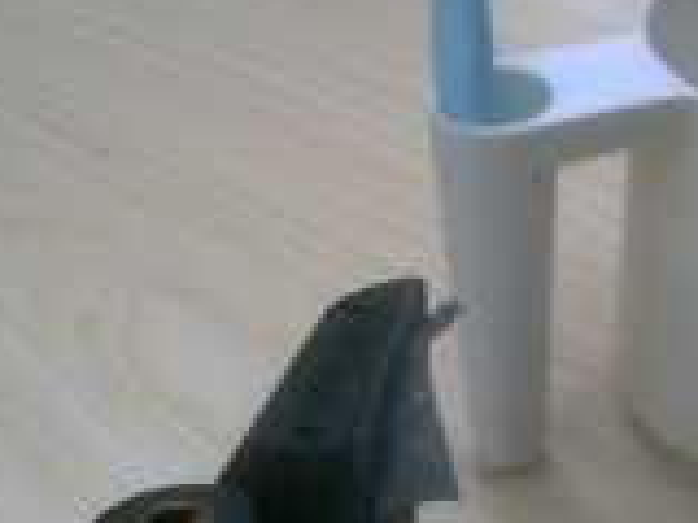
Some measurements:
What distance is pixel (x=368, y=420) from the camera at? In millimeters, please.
77 millimeters.
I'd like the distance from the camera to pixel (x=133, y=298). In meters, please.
0.284 meters, roughly.
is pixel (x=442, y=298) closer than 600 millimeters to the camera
yep
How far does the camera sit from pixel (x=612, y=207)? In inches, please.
Estimated at 11.3 inches.
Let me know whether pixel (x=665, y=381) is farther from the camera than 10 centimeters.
yep
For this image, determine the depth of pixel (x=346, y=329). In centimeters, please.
Approximately 9.1 centimeters.
